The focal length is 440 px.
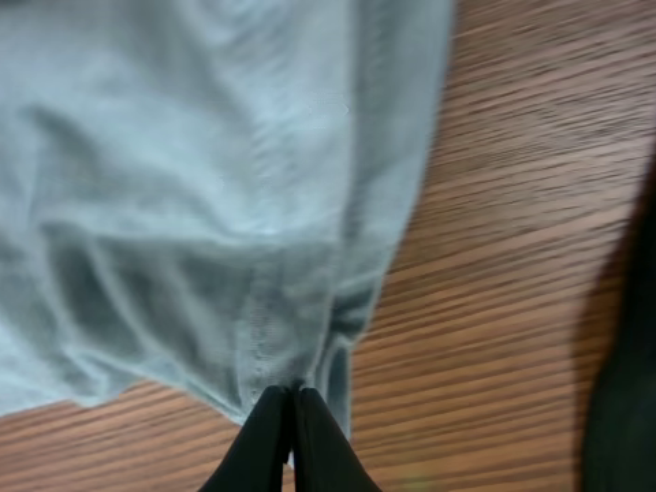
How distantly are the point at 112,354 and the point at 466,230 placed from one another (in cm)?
11.4

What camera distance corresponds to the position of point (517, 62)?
0.10 m

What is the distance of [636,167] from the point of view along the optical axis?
121 mm

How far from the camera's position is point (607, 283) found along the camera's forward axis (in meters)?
0.14

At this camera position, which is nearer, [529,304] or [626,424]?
[529,304]

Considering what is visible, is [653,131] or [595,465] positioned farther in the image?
[595,465]

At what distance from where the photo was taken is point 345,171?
111mm

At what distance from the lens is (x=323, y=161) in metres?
0.11

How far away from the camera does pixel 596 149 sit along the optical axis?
0.385 feet

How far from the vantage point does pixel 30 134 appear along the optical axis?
101 mm

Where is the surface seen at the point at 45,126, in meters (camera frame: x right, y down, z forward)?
(-0.068, -0.029, 0.100)

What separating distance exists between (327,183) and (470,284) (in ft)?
0.19

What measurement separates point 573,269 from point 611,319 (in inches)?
1.12

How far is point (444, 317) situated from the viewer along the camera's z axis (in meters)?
0.15

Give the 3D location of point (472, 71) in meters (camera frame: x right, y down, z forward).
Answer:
(0.032, -0.039, 0.103)

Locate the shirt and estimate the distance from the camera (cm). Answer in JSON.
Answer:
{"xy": [131, 205], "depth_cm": 11.3}

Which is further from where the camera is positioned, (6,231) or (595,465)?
(595,465)

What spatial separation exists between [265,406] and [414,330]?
80 mm
